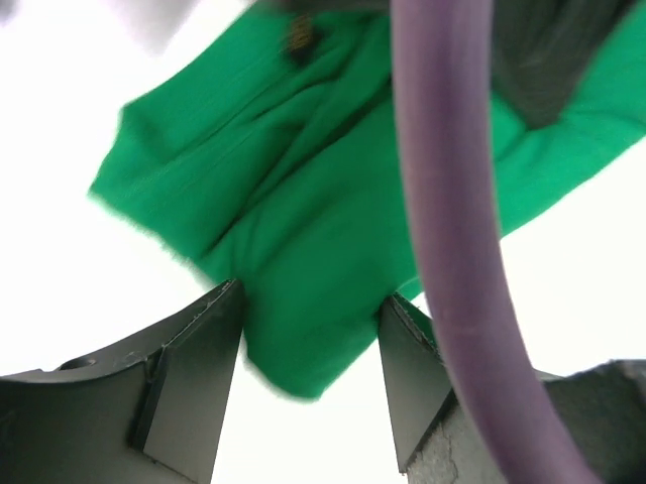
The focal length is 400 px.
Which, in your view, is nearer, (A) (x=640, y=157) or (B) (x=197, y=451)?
(B) (x=197, y=451)

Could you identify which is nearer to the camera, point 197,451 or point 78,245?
point 197,451

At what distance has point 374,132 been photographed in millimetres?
136

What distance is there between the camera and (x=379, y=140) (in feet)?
0.444

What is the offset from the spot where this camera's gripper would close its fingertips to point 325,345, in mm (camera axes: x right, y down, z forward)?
(7, 20, 1)

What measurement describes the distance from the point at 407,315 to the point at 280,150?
0.076 metres

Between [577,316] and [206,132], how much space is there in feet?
0.653

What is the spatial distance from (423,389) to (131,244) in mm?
130

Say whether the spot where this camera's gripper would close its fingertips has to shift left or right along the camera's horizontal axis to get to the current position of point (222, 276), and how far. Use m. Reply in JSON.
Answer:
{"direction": "left", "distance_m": 0.032}

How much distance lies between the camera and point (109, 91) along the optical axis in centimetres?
14.2

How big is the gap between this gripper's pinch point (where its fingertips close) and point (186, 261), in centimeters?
4.8

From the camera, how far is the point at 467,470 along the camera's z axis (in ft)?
0.197

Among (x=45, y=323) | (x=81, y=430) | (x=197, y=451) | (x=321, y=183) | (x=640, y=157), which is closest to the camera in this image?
(x=81, y=430)

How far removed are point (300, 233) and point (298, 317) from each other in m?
0.031

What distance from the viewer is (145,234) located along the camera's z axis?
6.22 inches

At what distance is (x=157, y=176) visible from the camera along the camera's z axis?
0.141m

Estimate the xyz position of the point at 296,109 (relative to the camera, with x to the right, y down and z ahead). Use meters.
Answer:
(-0.009, -0.050, 0.143)

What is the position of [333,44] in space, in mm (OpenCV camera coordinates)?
(5, -73, 143)

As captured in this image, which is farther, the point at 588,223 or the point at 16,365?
the point at 588,223

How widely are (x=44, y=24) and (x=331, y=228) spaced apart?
0.120m

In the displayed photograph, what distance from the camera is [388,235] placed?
0.138 m

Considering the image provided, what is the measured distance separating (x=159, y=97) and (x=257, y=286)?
77mm

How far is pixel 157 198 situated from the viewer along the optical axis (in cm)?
14.2

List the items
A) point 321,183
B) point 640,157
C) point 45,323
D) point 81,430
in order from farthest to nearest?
point 640,157 → point 45,323 → point 321,183 → point 81,430

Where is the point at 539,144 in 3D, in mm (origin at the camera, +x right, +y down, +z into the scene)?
(79, -37, 143)

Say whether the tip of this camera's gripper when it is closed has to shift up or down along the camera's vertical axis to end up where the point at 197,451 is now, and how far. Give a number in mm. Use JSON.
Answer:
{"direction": "down", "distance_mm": 34}

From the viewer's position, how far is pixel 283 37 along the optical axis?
14.3cm
